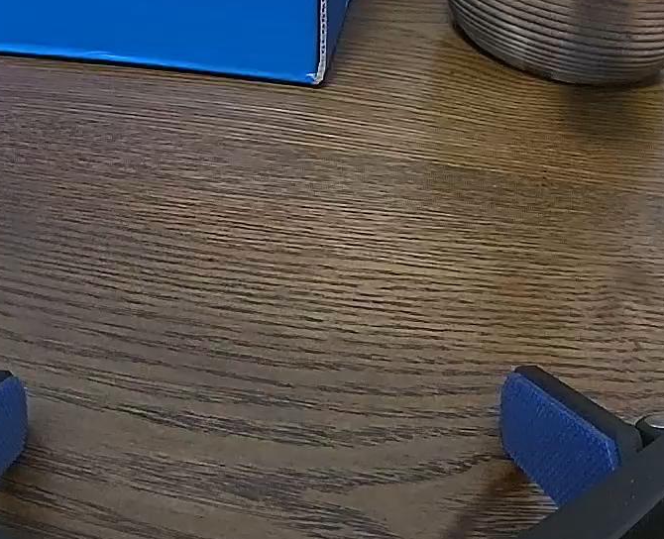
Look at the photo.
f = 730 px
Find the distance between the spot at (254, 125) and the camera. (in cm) Approximately 22.8 centimeters.
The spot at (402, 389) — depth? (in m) 0.159 meters, roughly.
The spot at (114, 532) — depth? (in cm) I'd estimate 13.1 centimeters.
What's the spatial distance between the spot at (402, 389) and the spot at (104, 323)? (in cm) 7.1 centimeters
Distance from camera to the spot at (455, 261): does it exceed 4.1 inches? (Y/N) Y
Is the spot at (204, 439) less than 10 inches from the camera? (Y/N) Y
